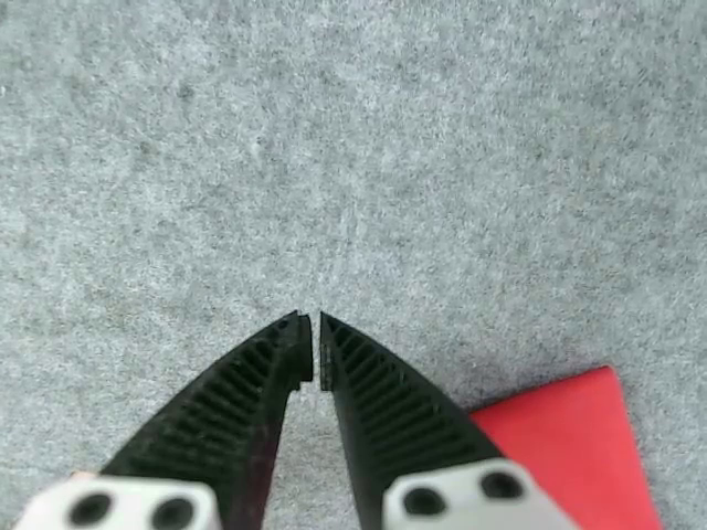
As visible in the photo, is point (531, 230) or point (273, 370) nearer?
point (273, 370)

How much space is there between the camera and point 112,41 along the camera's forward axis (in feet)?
0.679

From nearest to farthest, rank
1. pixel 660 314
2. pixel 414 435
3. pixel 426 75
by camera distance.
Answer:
pixel 414 435
pixel 426 75
pixel 660 314

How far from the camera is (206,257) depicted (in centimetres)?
23.9

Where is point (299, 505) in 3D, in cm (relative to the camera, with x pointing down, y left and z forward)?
(14.2, 2.7, 28.9)

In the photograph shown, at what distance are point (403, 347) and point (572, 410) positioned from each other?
0.096m

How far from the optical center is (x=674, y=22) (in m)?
0.216

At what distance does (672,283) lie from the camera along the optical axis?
0.840 feet

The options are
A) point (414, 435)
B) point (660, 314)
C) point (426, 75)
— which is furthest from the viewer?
point (660, 314)

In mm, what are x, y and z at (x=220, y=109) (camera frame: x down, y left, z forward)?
(-64, 55, 218)

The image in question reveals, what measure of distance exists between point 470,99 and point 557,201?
2.53 inches

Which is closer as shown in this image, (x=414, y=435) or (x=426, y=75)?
(x=414, y=435)

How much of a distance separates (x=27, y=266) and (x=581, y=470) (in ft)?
0.999

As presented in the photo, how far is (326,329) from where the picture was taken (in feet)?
0.428

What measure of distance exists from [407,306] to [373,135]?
0.086 metres

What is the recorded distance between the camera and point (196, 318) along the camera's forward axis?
0.821 ft

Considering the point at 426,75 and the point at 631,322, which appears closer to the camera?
the point at 426,75

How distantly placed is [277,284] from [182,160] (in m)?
0.072

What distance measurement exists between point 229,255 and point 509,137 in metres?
0.141

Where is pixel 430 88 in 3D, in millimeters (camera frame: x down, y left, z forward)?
(-74, -36, 220)

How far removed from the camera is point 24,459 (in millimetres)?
271

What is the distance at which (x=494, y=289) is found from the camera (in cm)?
25.2

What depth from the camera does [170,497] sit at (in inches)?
2.90
